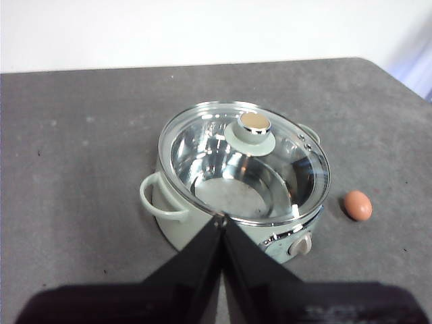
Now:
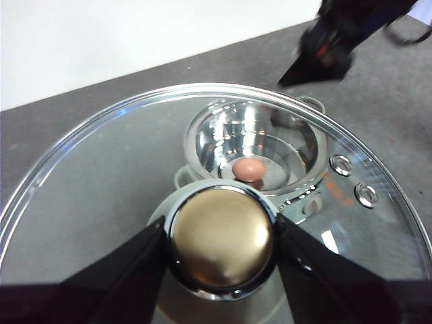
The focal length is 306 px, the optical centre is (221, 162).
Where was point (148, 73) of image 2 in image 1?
[125, 73]
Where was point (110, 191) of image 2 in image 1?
[50, 192]
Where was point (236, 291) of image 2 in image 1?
moved
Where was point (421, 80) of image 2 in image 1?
[404, 136]
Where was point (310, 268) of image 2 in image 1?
on the gripper
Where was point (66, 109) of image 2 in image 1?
[20, 89]
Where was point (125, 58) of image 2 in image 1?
[104, 50]
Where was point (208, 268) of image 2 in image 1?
moved
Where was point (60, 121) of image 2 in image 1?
[8, 101]
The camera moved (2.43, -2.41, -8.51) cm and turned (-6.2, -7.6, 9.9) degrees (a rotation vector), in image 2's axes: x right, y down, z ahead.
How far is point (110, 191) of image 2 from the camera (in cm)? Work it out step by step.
Same point in image 1: (50, 192)
Lens distortion: small
Without the rotation = (50, 192) rotated by (6.2, 7.6, -9.9) degrees = (105, 182)
Shift in y = 182 - 191 = -9 px, too small to triangulate
Depth ~ 59.0 cm
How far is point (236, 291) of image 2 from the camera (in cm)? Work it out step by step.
Same point in image 1: it moved, so can't triangulate
Depth ~ 10.3 cm
